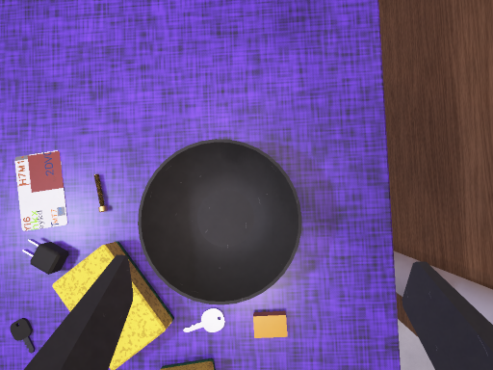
For the TCP to aim directly at the sponge at 142,312, the required in-plane correction is 109 mm to the left and 195 mm down.
The lateral move that lines the hand up with the key at 23,332 is 253 mm to the left.
Aiming the tool tip at the key at 209,321 without moving forward requires 45 mm to the left and 224 mm down.
Relative to the gripper, the bowl at 220,222 is on the left.
The axial distance from the jaws to the card at 40,191 is 274 mm.
Of the bolt at 100,194 and the block at 270,324, the one with less distance to the fingertips is the block.
